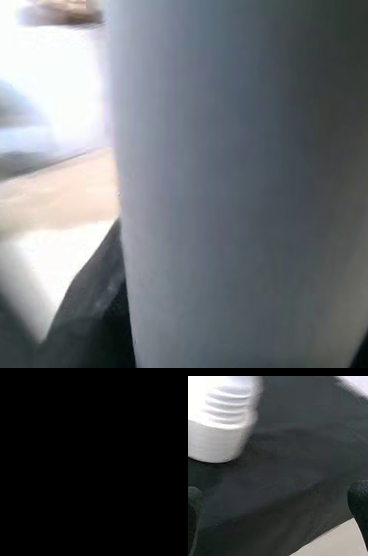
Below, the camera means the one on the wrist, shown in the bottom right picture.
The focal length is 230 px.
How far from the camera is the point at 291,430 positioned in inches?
12.42

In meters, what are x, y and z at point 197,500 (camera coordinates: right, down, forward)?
(-0.032, 0.014, 0.090)

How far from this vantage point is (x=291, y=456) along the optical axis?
10.64 inches

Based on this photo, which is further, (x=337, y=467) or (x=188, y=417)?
(x=337, y=467)

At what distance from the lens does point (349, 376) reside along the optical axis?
56.4 centimetres

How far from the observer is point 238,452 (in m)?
0.230

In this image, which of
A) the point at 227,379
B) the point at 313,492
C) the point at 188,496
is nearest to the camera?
the point at 188,496

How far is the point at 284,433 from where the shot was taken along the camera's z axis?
30.1 centimetres

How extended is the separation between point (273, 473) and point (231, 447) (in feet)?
0.170

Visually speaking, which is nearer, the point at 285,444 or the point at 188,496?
the point at 188,496

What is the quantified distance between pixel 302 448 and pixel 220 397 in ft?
0.465

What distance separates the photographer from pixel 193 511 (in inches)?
3.37

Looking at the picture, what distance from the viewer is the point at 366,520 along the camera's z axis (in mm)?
90

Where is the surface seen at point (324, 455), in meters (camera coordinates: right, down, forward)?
(0.058, -0.013, 0.299)

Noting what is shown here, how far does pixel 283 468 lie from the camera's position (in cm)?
24.8

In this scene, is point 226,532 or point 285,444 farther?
point 285,444

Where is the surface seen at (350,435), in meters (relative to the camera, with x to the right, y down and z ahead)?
(0.114, -0.048, 0.375)

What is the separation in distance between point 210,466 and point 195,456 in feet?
0.053

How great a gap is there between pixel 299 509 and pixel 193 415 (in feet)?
0.454

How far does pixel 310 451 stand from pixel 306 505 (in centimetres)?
7.8

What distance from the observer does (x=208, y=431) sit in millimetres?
188

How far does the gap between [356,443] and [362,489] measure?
282 mm

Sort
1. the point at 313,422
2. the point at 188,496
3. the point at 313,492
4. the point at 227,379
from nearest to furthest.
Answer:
1. the point at 188,496
2. the point at 227,379
3. the point at 313,492
4. the point at 313,422
